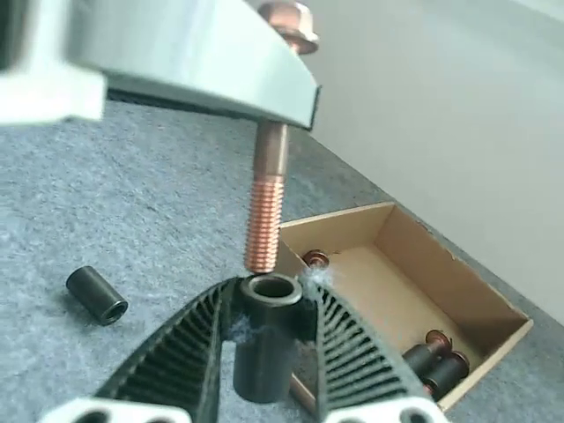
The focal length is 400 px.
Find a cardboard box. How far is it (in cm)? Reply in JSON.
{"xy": [408, 285], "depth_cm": 36.6}
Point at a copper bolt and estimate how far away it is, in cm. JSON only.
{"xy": [267, 191], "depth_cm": 10.7}
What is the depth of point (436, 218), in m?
0.478
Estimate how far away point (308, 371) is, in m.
0.254
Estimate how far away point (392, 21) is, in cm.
46.0
